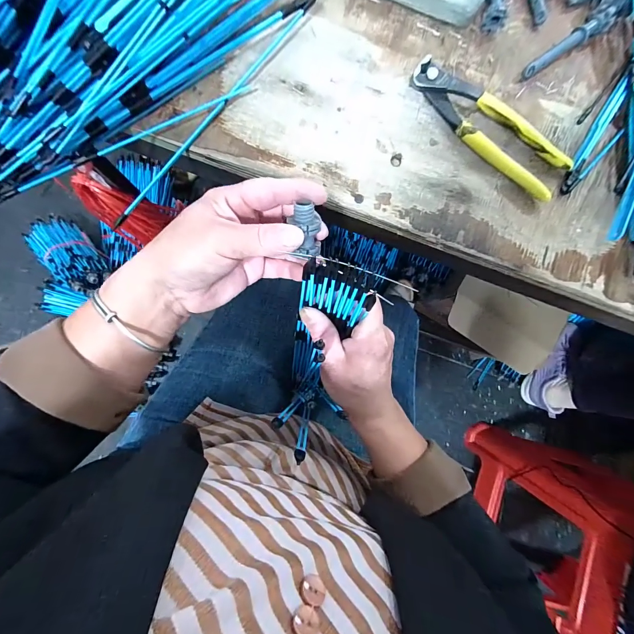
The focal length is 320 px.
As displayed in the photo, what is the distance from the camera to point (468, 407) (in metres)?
1.087

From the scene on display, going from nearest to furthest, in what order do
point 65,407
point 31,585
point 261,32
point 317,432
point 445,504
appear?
point 31,585
point 65,407
point 445,504
point 261,32
point 317,432

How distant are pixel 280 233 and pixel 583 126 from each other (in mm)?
326

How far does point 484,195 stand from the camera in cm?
29.6

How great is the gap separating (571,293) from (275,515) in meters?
0.316

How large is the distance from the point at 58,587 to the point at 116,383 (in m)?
0.116

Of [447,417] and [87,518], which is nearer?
[87,518]

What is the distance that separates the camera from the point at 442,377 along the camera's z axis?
1080 millimetres

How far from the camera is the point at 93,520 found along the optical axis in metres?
0.157

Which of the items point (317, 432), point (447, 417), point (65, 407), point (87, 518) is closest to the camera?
point (87, 518)

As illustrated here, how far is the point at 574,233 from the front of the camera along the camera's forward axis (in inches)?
11.94

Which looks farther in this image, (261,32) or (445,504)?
(261,32)

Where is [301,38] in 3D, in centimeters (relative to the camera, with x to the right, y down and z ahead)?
(-1.4, -25.2, 29.3)

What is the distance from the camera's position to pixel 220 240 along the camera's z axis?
0.195 m

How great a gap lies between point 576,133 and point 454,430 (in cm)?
95.9

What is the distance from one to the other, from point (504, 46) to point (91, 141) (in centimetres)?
38.3

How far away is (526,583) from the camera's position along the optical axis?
0.241 metres

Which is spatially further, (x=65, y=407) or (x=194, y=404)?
(x=194, y=404)

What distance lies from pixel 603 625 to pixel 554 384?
1.538 ft

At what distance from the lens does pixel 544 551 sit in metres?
1.037

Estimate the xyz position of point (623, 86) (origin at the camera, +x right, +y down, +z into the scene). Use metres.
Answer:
(0.290, -0.218, 0.305)

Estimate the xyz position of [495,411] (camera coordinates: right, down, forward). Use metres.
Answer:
(0.611, 0.323, 1.103)

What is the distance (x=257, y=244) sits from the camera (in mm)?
205
